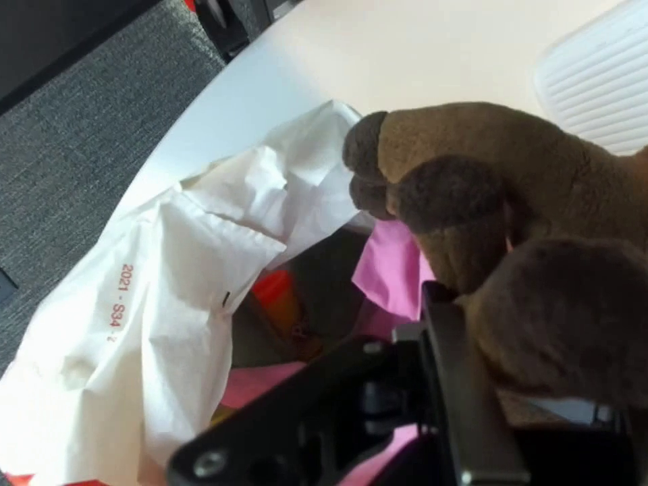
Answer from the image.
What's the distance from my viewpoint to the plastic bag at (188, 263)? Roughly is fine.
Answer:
220 millimeters
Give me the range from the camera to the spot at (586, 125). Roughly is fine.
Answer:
326 millimeters
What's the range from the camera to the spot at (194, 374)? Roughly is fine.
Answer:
222 millimeters
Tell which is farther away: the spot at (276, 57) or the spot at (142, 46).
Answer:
the spot at (142, 46)
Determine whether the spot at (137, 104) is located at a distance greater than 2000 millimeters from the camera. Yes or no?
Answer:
no
